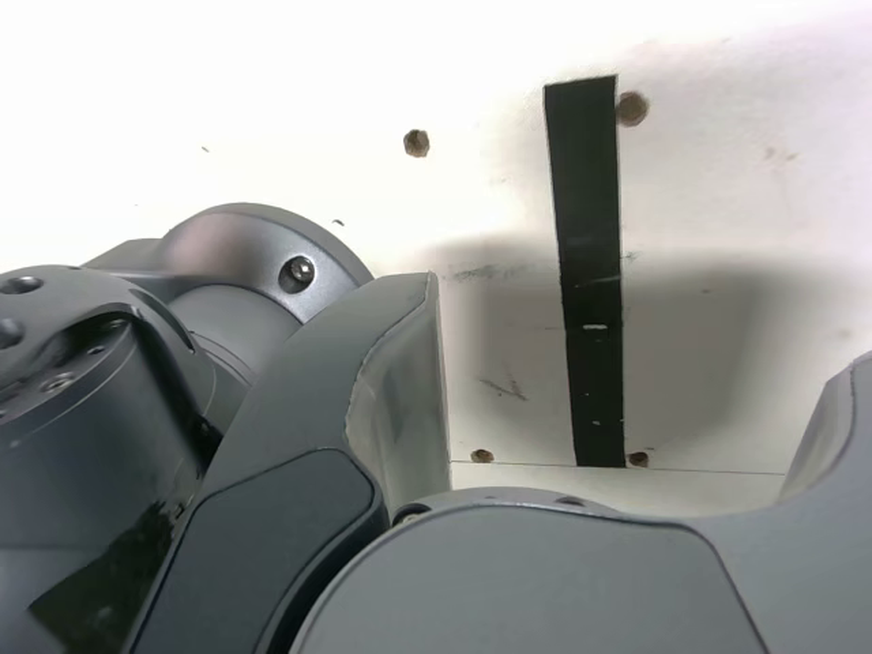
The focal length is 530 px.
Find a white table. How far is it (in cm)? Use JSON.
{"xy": [271, 83], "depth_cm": 16.9}
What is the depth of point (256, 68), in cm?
16.8
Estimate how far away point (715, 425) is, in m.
0.20
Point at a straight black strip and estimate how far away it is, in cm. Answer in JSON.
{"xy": [587, 271], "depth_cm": 17.8}
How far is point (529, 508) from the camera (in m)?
0.06
